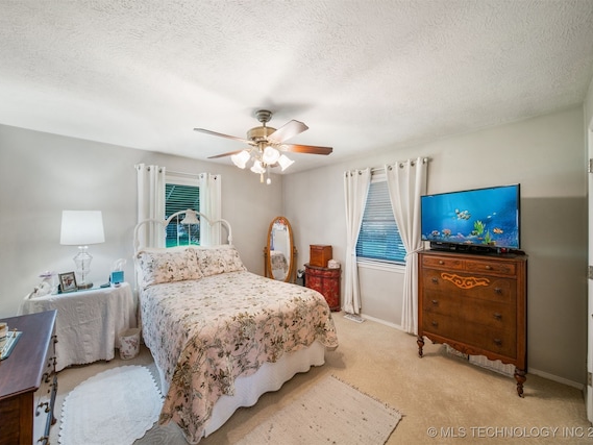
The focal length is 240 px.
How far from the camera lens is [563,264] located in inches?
91.9

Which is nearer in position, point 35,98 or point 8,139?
point 35,98

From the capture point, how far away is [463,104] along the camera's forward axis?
220 cm

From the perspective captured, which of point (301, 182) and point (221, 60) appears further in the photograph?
point (301, 182)

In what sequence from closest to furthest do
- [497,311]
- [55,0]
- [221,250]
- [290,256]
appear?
1. [55,0]
2. [497,311]
3. [221,250]
4. [290,256]

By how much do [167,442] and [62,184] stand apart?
2.86m

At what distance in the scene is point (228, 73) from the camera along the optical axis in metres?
1.61

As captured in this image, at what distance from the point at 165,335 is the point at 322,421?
4.49ft

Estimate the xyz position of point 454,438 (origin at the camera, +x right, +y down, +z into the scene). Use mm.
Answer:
(1060, 1457, 1704)

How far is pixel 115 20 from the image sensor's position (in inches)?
46.2

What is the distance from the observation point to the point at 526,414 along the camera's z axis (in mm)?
1930

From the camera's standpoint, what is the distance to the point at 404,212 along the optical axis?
3.35 m

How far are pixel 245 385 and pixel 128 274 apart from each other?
2281mm

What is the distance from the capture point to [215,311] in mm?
1950

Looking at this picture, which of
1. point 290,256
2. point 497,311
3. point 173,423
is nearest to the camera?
point 173,423

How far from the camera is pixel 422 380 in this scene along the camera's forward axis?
231cm

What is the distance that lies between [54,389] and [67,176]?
225 centimetres

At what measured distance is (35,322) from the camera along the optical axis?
146 cm

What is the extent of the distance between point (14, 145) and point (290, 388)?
3713 millimetres

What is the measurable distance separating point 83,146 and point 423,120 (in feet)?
12.6

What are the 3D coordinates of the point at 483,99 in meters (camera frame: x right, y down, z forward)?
(1.54, -1.02, 2.11)

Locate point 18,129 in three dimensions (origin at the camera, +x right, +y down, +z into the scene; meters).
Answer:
(-2.96, -0.98, 2.42)

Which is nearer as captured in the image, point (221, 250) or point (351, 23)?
point (351, 23)
